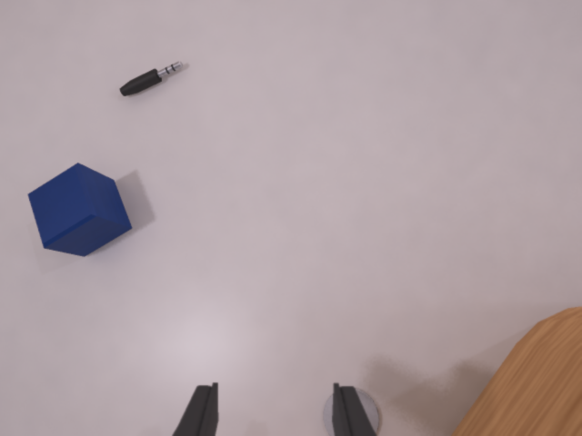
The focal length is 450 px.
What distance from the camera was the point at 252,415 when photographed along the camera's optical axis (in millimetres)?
188

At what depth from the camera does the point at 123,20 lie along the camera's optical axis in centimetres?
25.6

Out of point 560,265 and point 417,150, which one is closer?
point 560,265

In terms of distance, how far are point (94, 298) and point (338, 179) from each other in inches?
5.15

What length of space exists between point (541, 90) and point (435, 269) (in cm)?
8.6

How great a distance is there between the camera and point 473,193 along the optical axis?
0.185 metres

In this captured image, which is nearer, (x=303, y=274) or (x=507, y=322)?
(x=507, y=322)

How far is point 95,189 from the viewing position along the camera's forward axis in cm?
20.9

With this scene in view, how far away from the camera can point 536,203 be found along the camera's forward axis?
6.99 inches

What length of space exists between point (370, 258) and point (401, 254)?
0.013 m

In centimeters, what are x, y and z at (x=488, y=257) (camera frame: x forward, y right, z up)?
(17.8, 7.7, -1.5)

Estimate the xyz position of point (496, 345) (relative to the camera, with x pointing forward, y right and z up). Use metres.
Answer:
(0.170, 0.077, -0.048)

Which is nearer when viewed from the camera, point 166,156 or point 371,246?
point 371,246

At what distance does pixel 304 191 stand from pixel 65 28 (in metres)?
0.181

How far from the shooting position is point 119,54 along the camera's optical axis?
0.824ft

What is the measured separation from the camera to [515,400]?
0.124 metres

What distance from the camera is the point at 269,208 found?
207 millimetres
